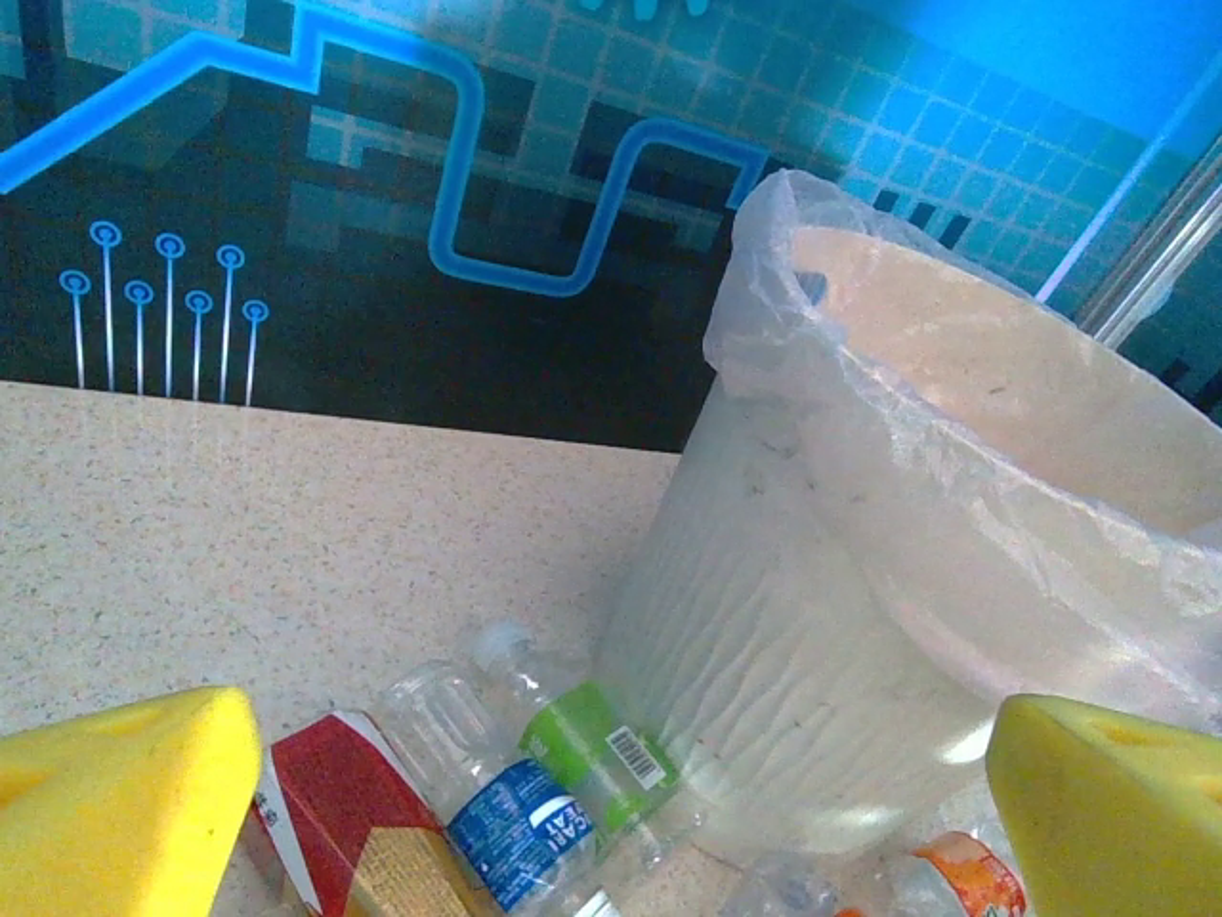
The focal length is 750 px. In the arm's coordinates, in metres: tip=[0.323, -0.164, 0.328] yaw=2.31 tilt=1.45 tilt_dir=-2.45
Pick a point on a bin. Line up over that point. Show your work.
Bin: pixel (898, 575)
Going straight down, the gripper lands: below the picture
Offset right in the picture ≈ 0.135 m
Offset up in the picture ≈ 0.146 m
Picture right, in the arm's axes = (cos(yaw), sin(yaw)) = (cos(2.31), sin(2.31)) = (-0.674, 0.739)
Picture up, in the arm's axes = (-sin(yaw), cos(yaw)) = (-0.739, -0.674)
Move = offset right × picture right + offset up × picture up = 0.135 × (-0.674, 0.739) + 0.146 × (-0.739, -0.674) = (-0.199, 0.001) m
Target = tip + move = (0.323, -0.164) + (-0.199, 0.001) = (0.124, -0.163) m
Length of the move = √((-0.199)² + 0.001²) = 0.199 m
Lined up already (within 0.02 m)? 0.199 ≥ 0.02, so no
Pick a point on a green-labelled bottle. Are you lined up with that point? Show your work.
Green-labelled bottle: pixel (611, 755)
Going straight down, the gripper lands: below the picture
Offset right in the picture ≈ 0.092 m
Offset up in the picture ≈ 0.176 m
Picture right, in the arm's axes = (cos(yaw), sin(yaw)) = (cos(2.31), sin(2.31)) = (-0.674, 0.739)
Picture up, in the arm's axes = (-sin(yaw), cos(yaw)) = (-0.739, -0.674)
Move = offset right × picture right + offset up × picture up = 0.092 × (-0.674, 0.739) + 0.176 × (-0.739, -0.674) = (-0.192, -0.051) m
Target = tip + move = (0.323, -0.164) + (-0.192, -0.051) = (0.131, -0.215) m
Length of the move = √((-0.192)² + (-0.051)²) = 0.199 m
Lined up (within 0.02 m)? 0.199 ≥ 0.02, so no
